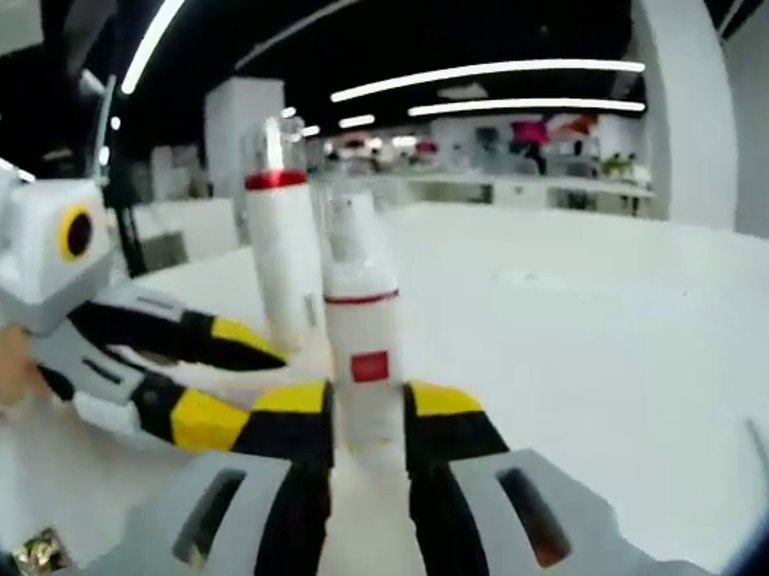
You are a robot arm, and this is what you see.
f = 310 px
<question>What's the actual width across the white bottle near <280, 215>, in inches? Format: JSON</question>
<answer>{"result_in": 1.8}</answer>
